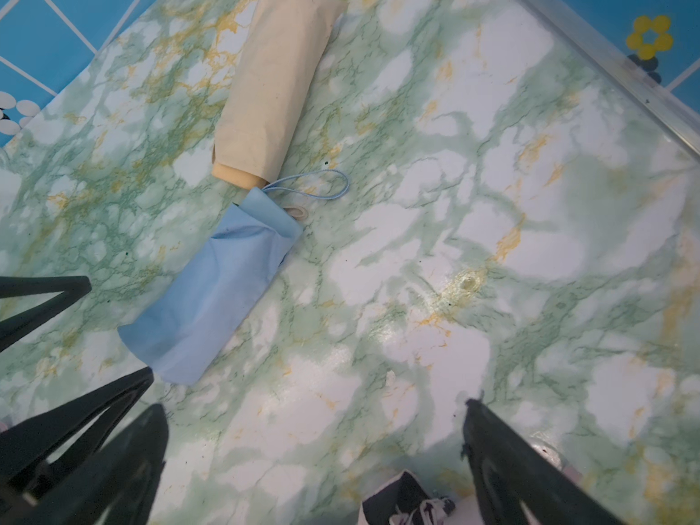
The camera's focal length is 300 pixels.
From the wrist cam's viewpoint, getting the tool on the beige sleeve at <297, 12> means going up.
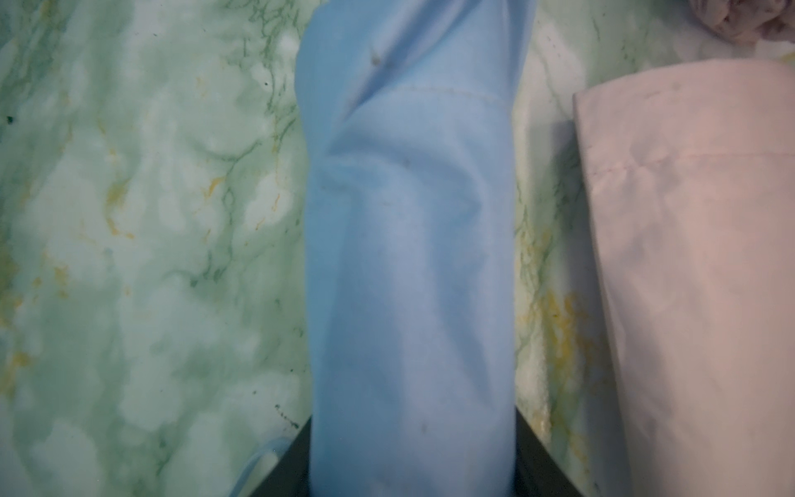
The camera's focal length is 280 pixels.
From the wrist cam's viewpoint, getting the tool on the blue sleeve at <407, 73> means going up.
